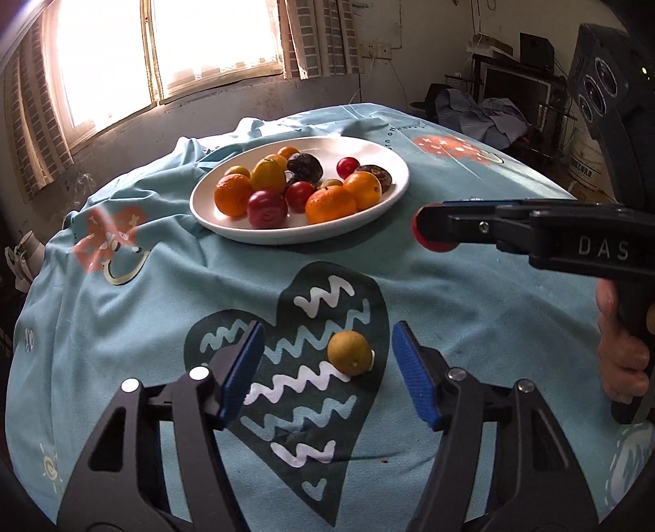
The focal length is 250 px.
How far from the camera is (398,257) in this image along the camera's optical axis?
0.20 m

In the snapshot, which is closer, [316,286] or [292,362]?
[292,362]

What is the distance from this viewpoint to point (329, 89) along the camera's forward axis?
0.98m

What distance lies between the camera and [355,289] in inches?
6.92

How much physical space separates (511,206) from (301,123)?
0.56 meters

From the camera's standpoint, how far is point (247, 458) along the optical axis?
0.10m

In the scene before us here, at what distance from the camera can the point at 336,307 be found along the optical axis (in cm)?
17.2

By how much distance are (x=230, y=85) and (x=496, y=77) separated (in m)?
1.40

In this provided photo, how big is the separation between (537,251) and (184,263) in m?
0.23

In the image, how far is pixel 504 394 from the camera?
6.1 cm

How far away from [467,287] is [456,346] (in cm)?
5.2

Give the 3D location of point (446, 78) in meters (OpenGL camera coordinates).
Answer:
(0.696, 1.066, -1.072)

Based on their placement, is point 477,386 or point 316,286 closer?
point 477,386

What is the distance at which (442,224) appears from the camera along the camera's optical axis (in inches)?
4.52

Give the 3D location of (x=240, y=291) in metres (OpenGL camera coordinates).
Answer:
(-0.063, -0.023, -0.172)

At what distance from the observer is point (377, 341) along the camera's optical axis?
15.7 centimetres

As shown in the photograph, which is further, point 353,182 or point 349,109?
point 349,109

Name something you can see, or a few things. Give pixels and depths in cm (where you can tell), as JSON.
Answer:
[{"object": "white plate", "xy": [229, 228]}, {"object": "light blue cloth", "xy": [471, 295], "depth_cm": 17.0}, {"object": "small yellow-green fruit", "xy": [350, 352], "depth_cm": 13.3}]
